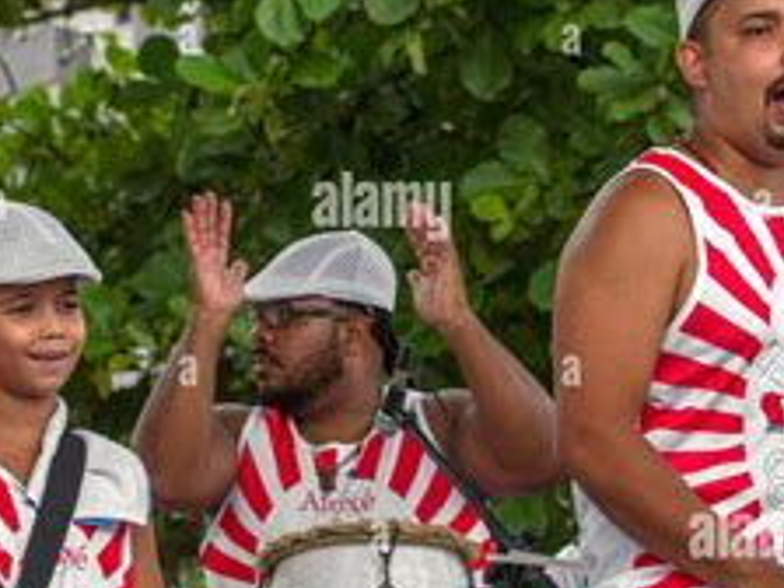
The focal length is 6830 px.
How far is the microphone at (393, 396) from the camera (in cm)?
1086.7
